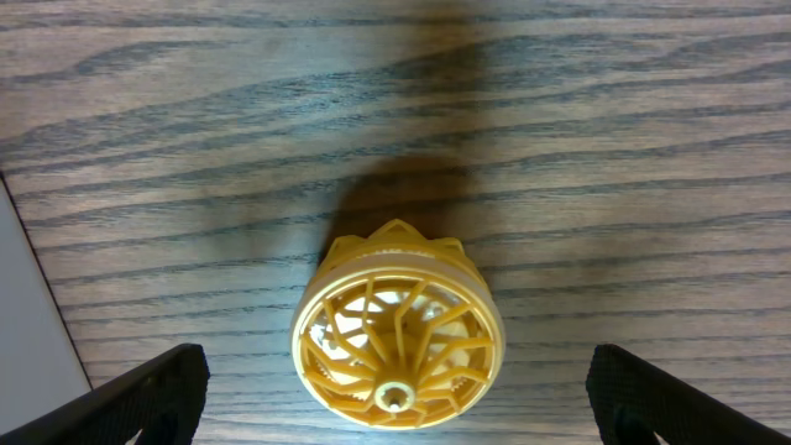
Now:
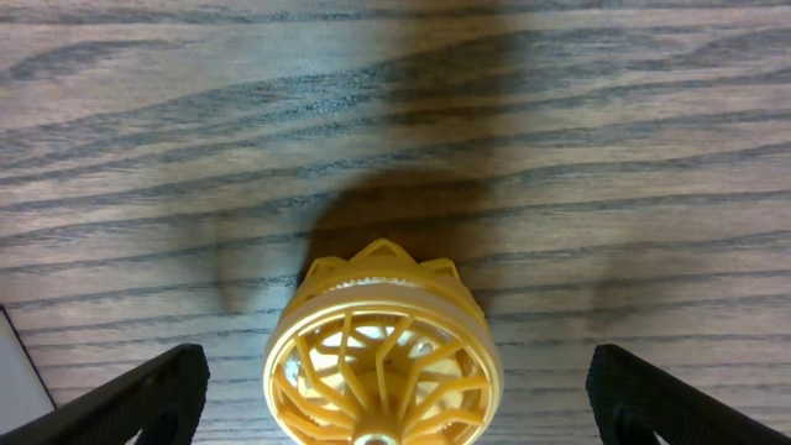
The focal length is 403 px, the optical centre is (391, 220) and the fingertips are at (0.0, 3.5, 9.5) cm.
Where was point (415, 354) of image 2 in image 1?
[427, 317]
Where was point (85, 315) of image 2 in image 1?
[123, 291]
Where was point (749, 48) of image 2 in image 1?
[714, 53]
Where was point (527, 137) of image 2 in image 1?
[524, 128]
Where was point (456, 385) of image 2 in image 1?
[464, 344]
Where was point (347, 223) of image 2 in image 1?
[366, 204]
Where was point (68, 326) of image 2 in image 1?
[107, 302]
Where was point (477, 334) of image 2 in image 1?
[482, 297]
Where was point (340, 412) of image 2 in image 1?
[362, 366]
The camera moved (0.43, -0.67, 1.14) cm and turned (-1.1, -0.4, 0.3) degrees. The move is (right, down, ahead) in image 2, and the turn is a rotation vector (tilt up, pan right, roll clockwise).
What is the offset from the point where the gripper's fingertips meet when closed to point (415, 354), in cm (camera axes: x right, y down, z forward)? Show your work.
Same point in image 1: (427, 317)
Lens distortion: small
Without the rotation = (427, 317) rotated by (1.1, 0.4, -0.3) degrees = (430, 309)
Shift in y = 309 - 354 = -45 px
Pixels from centre = 309 - 220 = 89 px
Depth = (focal length · move down - pixels from centre · move ahead) / shift = (403 · (-0.67) - 89 · 1.14) / (-45) = (-270.01 - 101.46) / (-45) = -371.47 / (-45) = 8.3 cm
Right of the camera = (x - centre x) · depth / focal length = (415 - 391) · 8.3 / 403 = 0.5 cm
Down from the camera = (y - centre y) · depth / focal length = (354 - 220) · 8.3 / 403 = 2.8 cm
From the fingertips = (right, down, depth) - fingertips = (0.5, 2.8, 8.3) - (0.0, 3.5, 9.5) = (0.5, -0.7, -1.2) cm
Would closing now pinch that exact spot? maybe
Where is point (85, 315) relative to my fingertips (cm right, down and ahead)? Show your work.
Same point in image 1: (123, 291)
Lens distortion: small
Without the rotation = (123, 291) rotated by (1.1, 0.4, -0.3) degrees = (128, 284)
Shift in x = 128 - 85 = 43 px
Pixels from centre = 128 - 391 = -263 px
Depth = (focal length · move right - pixels from centre · move ahead) / shift = (403 · 0.43 - (-263) · 1.14) / 43 = (173.29 - (-299.82)) / 43 = 473.11 / 43 = 11.0 cm
Right of the camera = (x - centre x) · depth / focal length = (85 - 391) · 11.0 / 403 = -8.4 cm
Down from the camera = (y - centre y) · depth / focal length = (315 - 220) · 11.0 / 403 = 2.6 cm
From the fingertips = (right, down, depth) - fingertips = (-8.4, 2.6, 11.0) - (0.0, 3.5, 9.5) = (-8.4, -0.9, 1.5) cm
Would closing now pinch that exact spot? no
